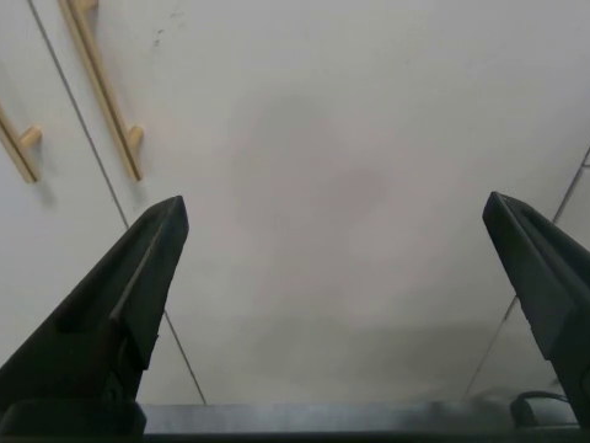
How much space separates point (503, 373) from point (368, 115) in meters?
0.47

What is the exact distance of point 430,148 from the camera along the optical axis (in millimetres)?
295

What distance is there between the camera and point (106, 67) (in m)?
0.25

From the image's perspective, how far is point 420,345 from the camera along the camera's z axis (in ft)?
1.64

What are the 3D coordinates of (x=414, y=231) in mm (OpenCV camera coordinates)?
(109, 9, 357)

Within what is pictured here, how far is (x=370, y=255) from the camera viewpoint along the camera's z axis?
0.38m

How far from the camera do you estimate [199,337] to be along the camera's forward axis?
1.585 feet

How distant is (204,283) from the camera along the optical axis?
0.41 meters

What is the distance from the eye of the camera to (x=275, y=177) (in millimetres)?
314

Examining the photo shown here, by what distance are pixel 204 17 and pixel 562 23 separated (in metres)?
0.22

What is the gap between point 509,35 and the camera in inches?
9.37

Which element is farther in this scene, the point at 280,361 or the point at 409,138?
the point at 280,361

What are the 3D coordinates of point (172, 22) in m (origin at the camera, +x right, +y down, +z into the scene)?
(-0.072, -0.117, 0.234)

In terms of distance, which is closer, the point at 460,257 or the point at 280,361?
the point at 460,257

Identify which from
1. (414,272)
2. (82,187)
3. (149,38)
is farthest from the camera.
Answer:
(414,272)

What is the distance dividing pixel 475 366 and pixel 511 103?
410 mm

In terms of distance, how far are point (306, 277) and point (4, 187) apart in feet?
0.89

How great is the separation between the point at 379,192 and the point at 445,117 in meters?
0.08

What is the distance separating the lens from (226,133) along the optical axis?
0.940 ft

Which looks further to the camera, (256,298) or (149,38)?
(256,298)

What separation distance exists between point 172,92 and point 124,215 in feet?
0.42

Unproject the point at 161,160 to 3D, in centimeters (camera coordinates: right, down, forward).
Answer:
(-10.1, -4.6, 30.2)

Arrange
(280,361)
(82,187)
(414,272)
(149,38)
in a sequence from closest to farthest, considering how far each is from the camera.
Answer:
(149,38)
(82,187)
(414,272)
(280,361)
